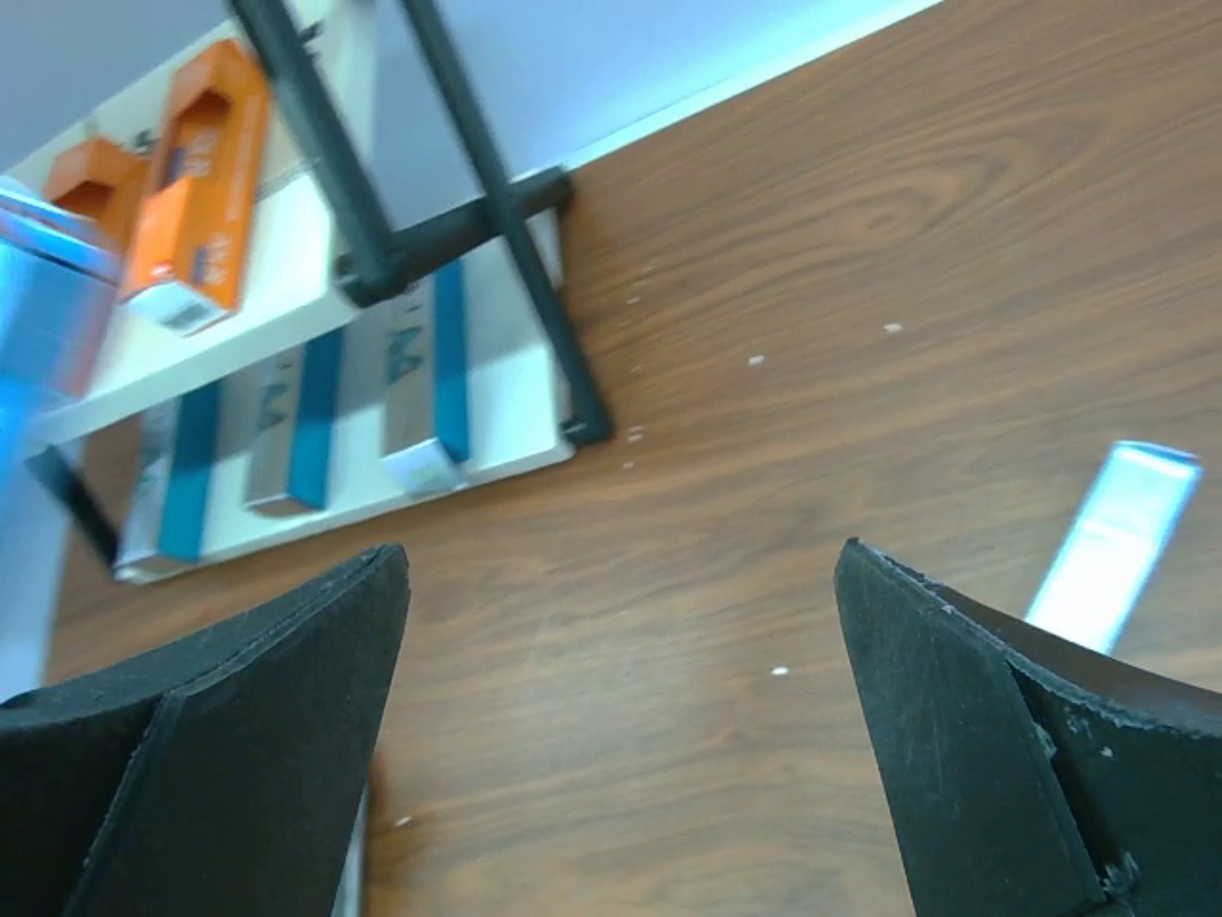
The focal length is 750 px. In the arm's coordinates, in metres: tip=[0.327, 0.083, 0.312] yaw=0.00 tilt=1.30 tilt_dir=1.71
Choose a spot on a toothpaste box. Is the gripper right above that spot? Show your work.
Toothpaste box: pixel (426, 428)
Going straight down, the gripper lands at: (874, 695)
Offset right in the image ≈ -0.256 m
Offset up in the image ≈ 0.175 m
Image right, in the arm's axes = (cos(yaw), sin(yaw)) = (cos(0.00), sin(0.00)) = (1.000, 0.000)
Image up, in the arm's axes = (-sin(yaw), cos(yaw)) = (0.000, 1.000)
Move = offset right × image right + offset up × image up = -0.256 × (1.000, 0.000) + 0.175 × (0.000, 1.000) = (-0.256, 0.175) m
Target = tip + move = (0.327, 0.083) + (-0.256, 0.175) = (0.071, 0.258) m
Distance to move = √((-0.256)² + 0.175²) = 0.310 m
Lined up (within 0.02 m)? 0.310 ≥ 0.02, so no
